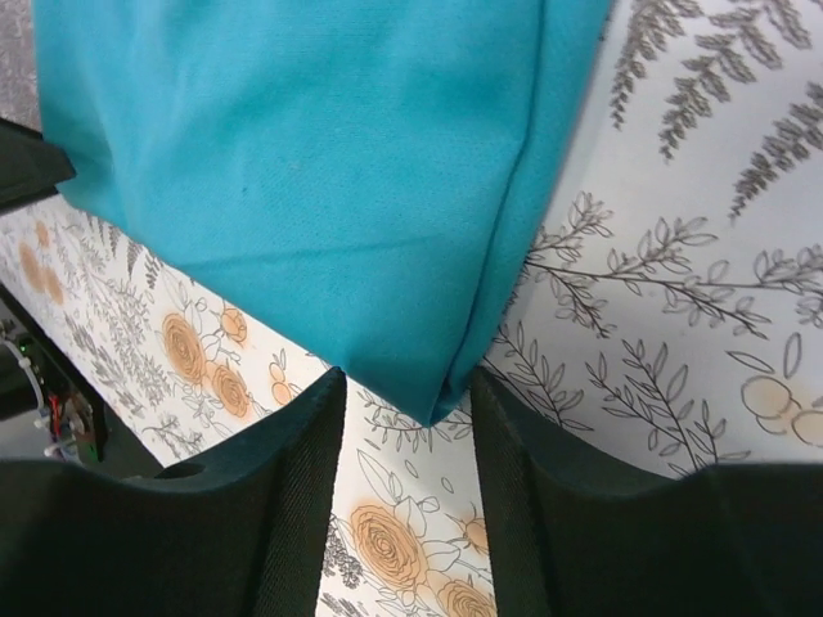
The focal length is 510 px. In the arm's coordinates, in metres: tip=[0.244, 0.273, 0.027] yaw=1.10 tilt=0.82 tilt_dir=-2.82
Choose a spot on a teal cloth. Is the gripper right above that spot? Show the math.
Teal cloth: pixel (343, 163)
Where the gripper would land: (418, 372)
Offset right in the picture: about -0.029 m
Offset up in the picture: about 0.060 m
Picture right, in the arm's axes = (cos(yaw), sin(yaw)) = (cos(1.10), sin(1.10)) = (0.454, 0.891)
Picture up, in the arm's axes = (-sin(yaw), cos(yaw)) = (-0.891, 0.454)
Move = offset right * picture right + offset up * picture up = -0.029 * (0.454, 0.891) + 0.060 * (-0.891, 0.454) = (-0.067, 0.001) m
New position = tip + move = (0.244, 0.273) + (-0.067, 0.001) = (0.177, 0.274) m
Length of the move = sqrt((-0.067)^2 + 0.001^2) = 0.067 m
Lined up (within 0.02 m)? 0.067 >= 0.02, so no
